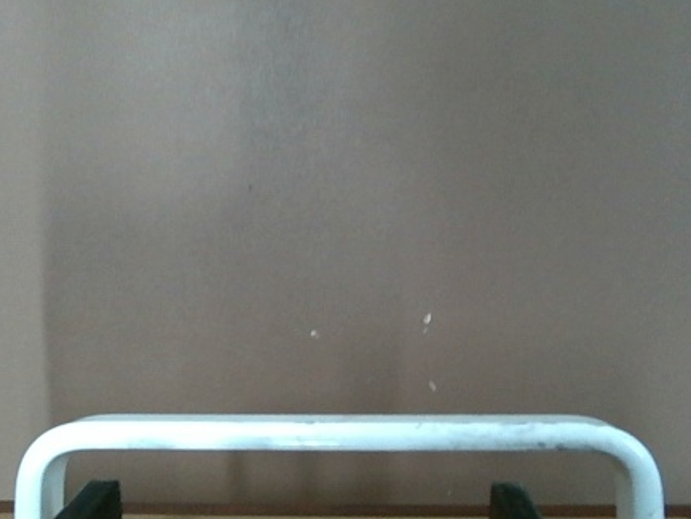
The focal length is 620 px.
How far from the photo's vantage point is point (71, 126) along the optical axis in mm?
302

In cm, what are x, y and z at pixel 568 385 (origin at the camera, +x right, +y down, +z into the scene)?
(10.7, 6.1, 29.4)

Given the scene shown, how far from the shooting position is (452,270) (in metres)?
0.295

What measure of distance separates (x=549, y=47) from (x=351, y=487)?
0.757 feet

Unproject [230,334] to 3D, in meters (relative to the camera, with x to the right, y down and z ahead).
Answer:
(-0.056, 0.037, 0.301)

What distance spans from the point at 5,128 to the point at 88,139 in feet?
0.138

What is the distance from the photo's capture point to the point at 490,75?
0.292 meters

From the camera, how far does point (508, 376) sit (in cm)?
29.5

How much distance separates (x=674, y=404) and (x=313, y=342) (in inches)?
6.91

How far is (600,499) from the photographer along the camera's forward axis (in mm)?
294

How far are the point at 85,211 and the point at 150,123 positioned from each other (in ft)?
0.176

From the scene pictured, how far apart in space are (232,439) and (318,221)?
5.83 inches

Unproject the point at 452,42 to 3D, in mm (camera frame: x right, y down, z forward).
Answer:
(50, -101, 292)

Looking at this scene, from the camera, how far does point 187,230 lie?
0.301m

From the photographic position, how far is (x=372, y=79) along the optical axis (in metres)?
0.295

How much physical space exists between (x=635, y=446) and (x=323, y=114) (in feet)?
0.653

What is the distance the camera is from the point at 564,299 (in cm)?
29.3

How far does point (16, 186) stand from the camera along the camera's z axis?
30.4cm
